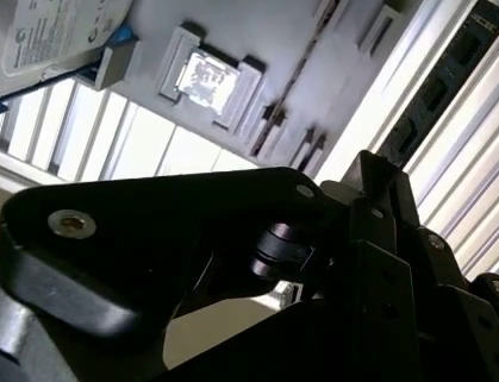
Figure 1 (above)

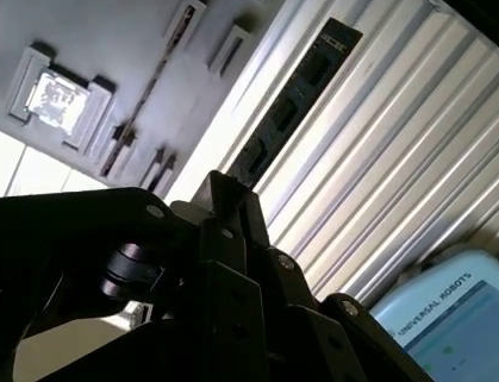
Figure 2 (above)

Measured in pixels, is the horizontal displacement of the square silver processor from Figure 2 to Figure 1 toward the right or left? right
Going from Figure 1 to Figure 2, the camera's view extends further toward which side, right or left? right
